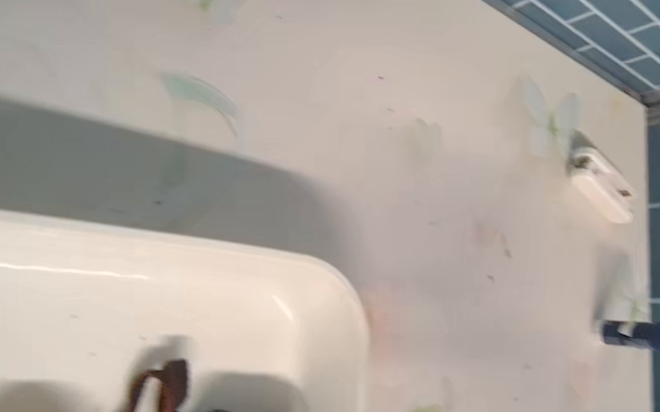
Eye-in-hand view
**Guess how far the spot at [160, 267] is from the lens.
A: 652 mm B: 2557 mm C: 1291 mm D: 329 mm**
D

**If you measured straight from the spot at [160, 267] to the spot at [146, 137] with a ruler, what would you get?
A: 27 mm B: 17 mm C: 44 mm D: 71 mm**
D

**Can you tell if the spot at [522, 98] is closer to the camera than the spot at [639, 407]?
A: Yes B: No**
A

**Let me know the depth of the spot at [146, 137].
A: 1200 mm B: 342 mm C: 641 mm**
B

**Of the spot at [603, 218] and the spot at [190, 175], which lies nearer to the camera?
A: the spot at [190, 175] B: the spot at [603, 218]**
A

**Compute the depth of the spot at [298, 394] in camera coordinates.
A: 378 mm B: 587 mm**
A

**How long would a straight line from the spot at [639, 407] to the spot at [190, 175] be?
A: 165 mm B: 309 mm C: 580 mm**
C

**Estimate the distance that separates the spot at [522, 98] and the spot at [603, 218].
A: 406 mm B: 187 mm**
B

